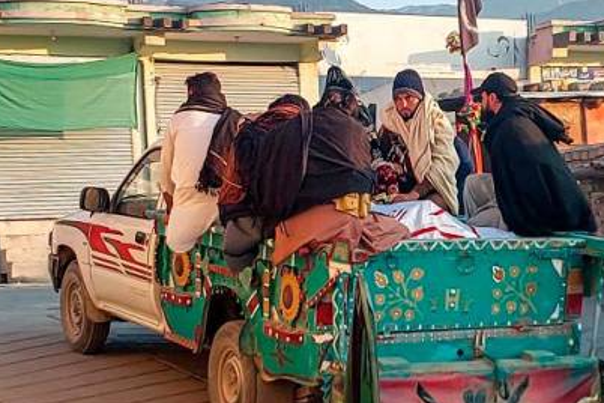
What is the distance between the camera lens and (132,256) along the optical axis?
8.00 m

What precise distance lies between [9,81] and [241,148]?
1342 centimetres

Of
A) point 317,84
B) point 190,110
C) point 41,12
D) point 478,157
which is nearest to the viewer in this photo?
point 190,110

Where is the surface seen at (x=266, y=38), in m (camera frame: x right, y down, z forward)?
(-0.64, -2.98, 20.53)

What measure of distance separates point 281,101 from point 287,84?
15.2 m

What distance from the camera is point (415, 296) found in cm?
567

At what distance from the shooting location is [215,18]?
64.4 feet

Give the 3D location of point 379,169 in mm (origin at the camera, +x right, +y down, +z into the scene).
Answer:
(507, -212, 7339)

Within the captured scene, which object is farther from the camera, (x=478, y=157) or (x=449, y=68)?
(x=449, y=68)

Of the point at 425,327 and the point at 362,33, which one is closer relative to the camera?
the point at 425,327

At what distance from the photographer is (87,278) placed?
8.86 m

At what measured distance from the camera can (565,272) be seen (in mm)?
5937

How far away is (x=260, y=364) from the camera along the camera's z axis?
6.09m

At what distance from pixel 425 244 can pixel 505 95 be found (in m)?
1.36

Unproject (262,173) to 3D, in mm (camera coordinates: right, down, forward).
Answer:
(-209, -146, 5913)

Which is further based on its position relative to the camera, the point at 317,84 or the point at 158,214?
the point at 317,84

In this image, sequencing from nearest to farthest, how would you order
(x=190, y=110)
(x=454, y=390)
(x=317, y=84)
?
(x=454, y=390) → (x=190, y=110) → (x=317, y=84)

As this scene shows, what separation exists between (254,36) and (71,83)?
3432 millimetres

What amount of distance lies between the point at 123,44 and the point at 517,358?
15481mm

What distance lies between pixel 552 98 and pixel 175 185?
402 inches

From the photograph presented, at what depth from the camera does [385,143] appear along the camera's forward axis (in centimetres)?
748

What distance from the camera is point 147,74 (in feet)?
65.8

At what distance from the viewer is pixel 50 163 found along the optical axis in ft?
64.6
